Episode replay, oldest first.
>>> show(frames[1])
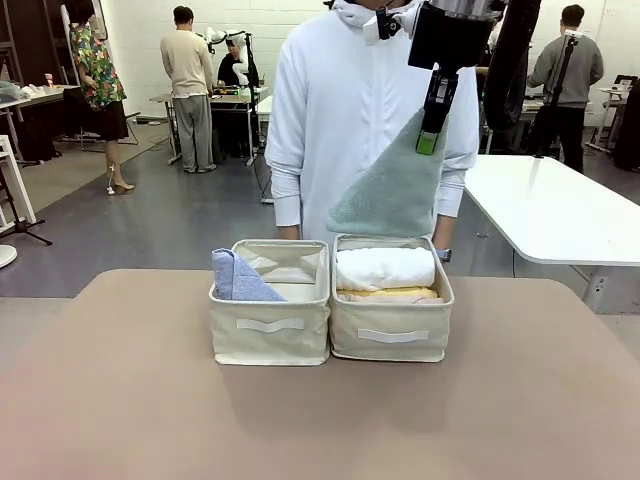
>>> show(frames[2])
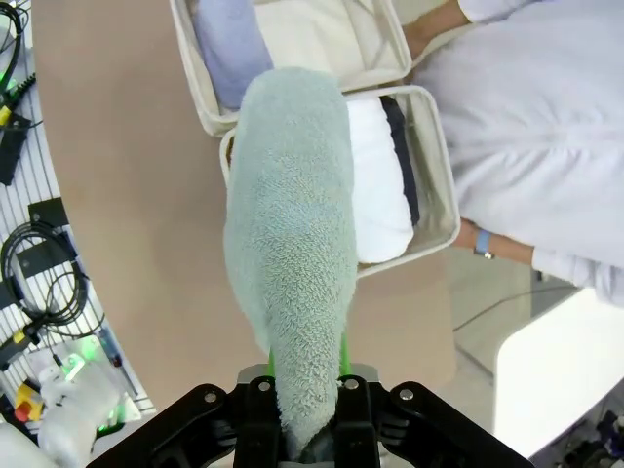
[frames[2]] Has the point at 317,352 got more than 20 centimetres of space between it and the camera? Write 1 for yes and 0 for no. 0
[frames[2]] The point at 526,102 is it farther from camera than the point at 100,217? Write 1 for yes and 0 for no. 0
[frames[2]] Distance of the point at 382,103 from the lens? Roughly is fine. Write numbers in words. Forty-four centimetres.
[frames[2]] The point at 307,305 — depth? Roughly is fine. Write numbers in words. Eleven centimetres.
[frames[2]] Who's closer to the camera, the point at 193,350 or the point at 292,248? The point at 292,248.
